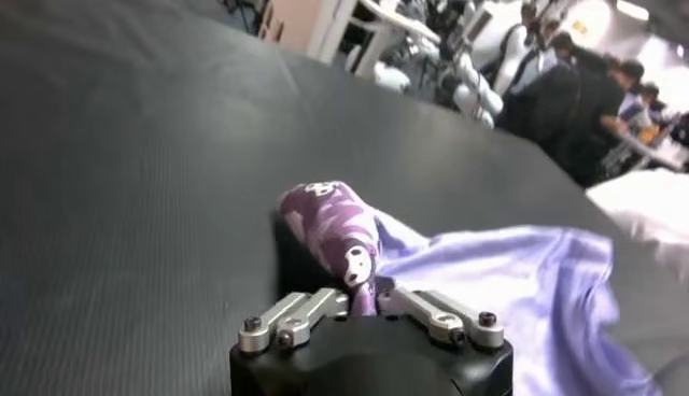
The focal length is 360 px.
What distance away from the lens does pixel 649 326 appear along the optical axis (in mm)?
438

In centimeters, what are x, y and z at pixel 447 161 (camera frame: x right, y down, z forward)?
(15.1, -5.5, 52.2)

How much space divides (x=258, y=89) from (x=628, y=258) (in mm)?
638

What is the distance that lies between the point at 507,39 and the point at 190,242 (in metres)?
2.092

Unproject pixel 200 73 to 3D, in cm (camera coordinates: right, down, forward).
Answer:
(-15.5, -13.4, 37.8)

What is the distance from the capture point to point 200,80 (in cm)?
36.8

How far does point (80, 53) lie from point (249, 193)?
0.203 m

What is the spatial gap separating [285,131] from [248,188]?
0.356 feet

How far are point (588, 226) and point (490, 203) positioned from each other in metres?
0.256

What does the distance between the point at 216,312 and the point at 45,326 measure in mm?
75

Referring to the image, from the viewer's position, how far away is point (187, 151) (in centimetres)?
28.4

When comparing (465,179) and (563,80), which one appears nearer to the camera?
(465,179)

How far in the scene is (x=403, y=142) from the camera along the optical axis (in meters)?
0.497

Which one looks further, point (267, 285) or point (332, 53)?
point (332, 53)

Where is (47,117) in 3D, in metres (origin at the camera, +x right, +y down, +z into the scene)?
(-0.206, -0.056, 0.243)

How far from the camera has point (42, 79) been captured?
0.877 ft

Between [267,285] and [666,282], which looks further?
[666,282]

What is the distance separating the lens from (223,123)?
13.08 inches

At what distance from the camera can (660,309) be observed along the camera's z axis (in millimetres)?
491

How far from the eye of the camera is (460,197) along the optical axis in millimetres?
456

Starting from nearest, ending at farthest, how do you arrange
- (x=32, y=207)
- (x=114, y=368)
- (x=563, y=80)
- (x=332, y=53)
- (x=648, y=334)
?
(x=114, y=368) < (x=32, y=207) < (x=648, y=334) < (x=332, y=53) < (x=563, y=80)

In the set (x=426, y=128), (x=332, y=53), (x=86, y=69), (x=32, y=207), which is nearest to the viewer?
(x=32, y=207)

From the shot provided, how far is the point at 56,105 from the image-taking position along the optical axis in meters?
0.254
